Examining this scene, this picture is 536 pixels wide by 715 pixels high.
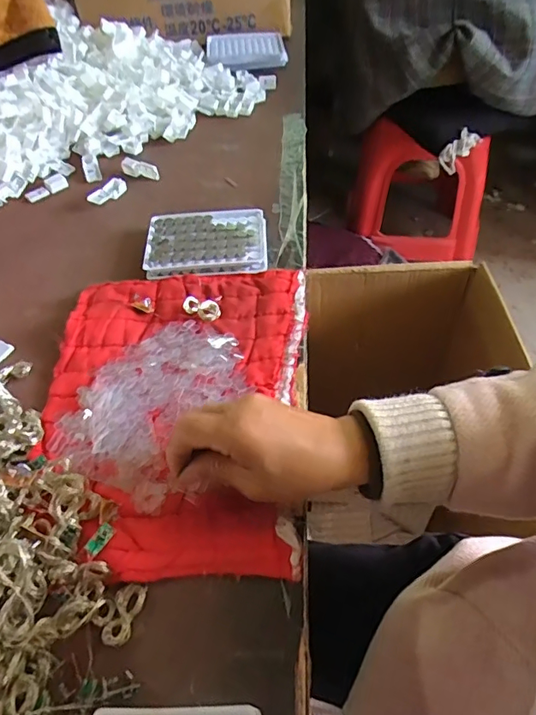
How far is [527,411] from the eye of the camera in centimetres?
33.8

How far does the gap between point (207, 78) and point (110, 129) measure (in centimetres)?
19.6

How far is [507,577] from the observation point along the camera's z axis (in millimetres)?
380

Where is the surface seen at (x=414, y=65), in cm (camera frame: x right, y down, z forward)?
(33.1, -65.8, 112.7)

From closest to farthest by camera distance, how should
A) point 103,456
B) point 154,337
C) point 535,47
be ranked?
point 103,456, point 154,337, point 535,47

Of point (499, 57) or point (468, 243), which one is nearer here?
point (499, 57)

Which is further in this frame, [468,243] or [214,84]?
[468,243]

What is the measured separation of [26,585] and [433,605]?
11.73 inches

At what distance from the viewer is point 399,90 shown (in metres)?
1.177

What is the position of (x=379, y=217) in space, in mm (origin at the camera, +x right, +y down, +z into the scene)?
(318, -399, 1422)

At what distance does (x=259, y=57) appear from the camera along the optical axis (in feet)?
2.826

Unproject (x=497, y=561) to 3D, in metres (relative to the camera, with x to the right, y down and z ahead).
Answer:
(0.182, 0.162, 0.397)

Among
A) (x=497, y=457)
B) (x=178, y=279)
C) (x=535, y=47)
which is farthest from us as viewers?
(x=535, y=47)

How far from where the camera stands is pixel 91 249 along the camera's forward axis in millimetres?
583

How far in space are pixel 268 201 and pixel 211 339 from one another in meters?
0.236

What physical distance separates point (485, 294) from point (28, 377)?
0.714 meters

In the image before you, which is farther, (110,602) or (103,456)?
(103,456)

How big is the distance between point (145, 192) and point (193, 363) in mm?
310

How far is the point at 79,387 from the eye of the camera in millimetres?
443

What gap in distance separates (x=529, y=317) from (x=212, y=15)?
1.107m

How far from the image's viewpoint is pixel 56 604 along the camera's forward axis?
0.323m

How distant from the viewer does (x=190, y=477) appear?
354 mm

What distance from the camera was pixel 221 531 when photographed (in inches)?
14.01
